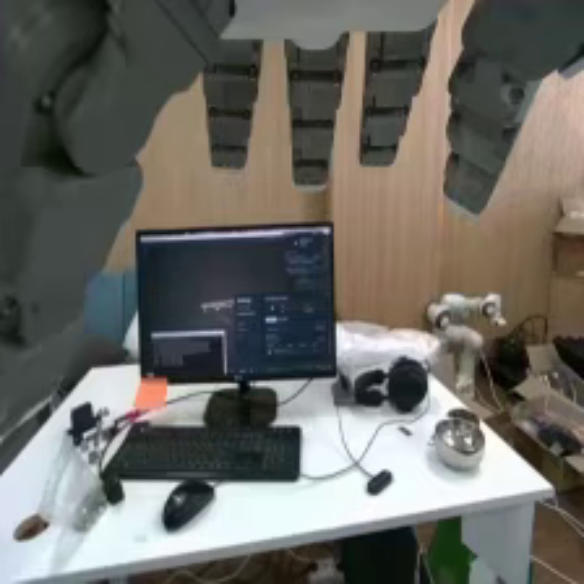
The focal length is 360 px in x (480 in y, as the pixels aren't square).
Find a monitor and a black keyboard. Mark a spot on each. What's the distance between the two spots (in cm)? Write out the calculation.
Monitor: pixel (241, 306), depth: about 99.2 cm
Black keyboard: pixel (149, 452), depth: about 84.9 cm
Offset in the image plane: about 32.5 cm
Depth offset = 99.2 - 84.9 = 14.3 cm
Total distance = sqrt(offset in the image plane^2 + depth offset^2) = sqrt(32.5^2 + 14.3^2) = 35.5 cm
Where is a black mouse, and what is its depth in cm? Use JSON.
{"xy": [189, 496], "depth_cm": 69.3}
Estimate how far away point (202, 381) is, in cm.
99.6
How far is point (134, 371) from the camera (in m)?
1.281
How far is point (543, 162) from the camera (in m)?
2.994
